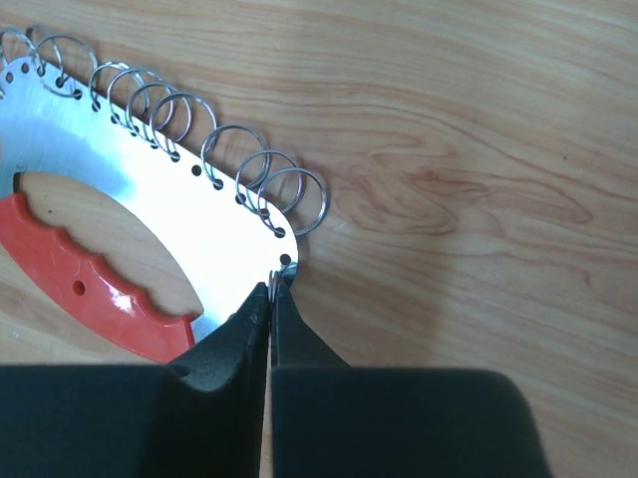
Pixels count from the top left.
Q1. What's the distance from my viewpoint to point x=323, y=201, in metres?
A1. 0.149 m

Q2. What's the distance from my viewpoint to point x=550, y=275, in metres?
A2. 0.138 m

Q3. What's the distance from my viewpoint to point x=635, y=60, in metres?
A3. 0.126 m

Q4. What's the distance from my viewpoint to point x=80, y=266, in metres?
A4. 0.172 m

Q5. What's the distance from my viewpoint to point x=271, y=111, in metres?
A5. 0.150 m

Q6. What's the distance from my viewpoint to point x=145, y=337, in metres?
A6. 0.170 m

